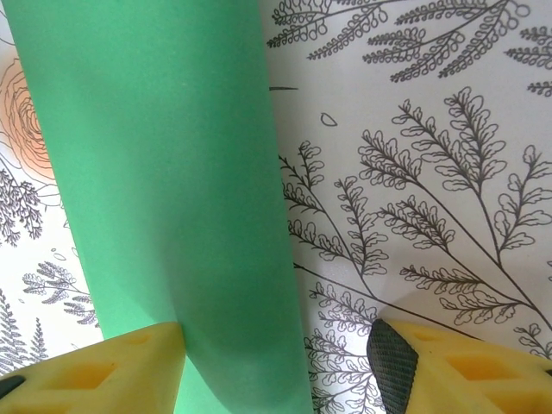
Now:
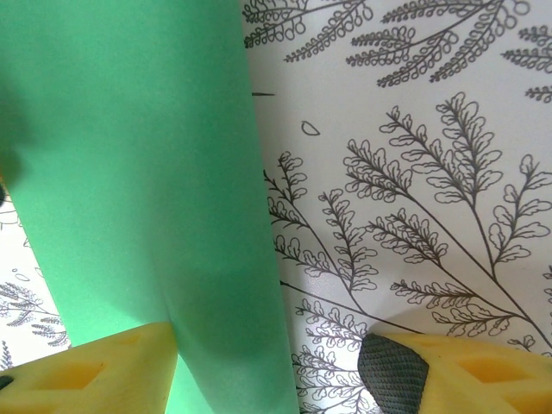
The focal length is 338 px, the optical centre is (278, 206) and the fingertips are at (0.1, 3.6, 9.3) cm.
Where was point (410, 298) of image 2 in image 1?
[418, 284]
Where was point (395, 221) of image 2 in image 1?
[405, 207]
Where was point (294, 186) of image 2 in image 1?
[312, 173]
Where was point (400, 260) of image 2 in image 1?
[410, 245]
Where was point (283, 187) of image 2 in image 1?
[302, 174]
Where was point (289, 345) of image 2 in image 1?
[302, 329]
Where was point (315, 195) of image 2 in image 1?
[331, 182]
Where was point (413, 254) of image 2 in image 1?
[422, 239]
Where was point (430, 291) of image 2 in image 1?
[438, 277]
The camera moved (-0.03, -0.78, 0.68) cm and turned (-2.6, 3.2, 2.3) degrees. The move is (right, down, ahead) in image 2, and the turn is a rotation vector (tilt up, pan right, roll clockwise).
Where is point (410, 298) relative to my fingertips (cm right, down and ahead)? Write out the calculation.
Same point in image 1: (418, 284)
Lens distortion: small
Without the rotation = (418, 284) rotated by (2.6, -3.2, -2.3) degrees = (398, 261)
Parallax in y = 261 - 298 = -37 px
Pixels from centre = 261 - 206 = 55 px
Depth = (focal length * move down - pixels from centre * move ahead) / parallax = (338 * (-0.78) - 55 * 0.68) / (-37) = (-263.64 - 37.4) / (-37) = -301.04 / (-37) = 8.1 cm
Right of the camera = (x - centre x) * depth / focal length = (410 - 278) * 8.1 / 338 = 3.2 cm
Down from the camera = (y - centre y) * depth / focal length = (298 - 206) * 8.1 / 338 = 2.2 cm
Offset = (right, down, depth) - fingertips = (3.2, 2.2, 8.1) - (0.1, 3.6, 9.3) = (3.1, -1.4, -1.2) cm
Between the fingers? maybe
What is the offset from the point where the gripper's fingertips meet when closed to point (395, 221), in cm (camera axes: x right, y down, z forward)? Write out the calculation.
Same point in image 1: (405, 207)
Lens distortion: small
Without the rotation = (405, 207) rotated by (2.6, -3.2, -2.3) degrees = (384, 187)
Parallax in y = 187 - 221 = -34 px
Pixels from centre = 187 - 206 = -19 px
Depth = (focal length * move down - pixels from centre * move ahead) / parallax = (338 * (-0.78) - (-19) * 0.68) / (-34) = (-263.64 - (-12.92)) / (-34) = -250.72 / (-34) = 7.4 cm
Right of the camera = (x - centre x) * depth / focal length = (395 - 278) * 7.4 / 338 = 2.6 cm
Down from the camera = (y - centre y) * depth / focal length = (221 - 206) * 7.4 / 338 = 0.3 cm
Offset = (right, down, depth) - fingertips = (2.6, 0.3, 7.4) - (0.1, 3.6, 9.3) = (2.5, -3.3, -1.9) cm
Between the fingers? no
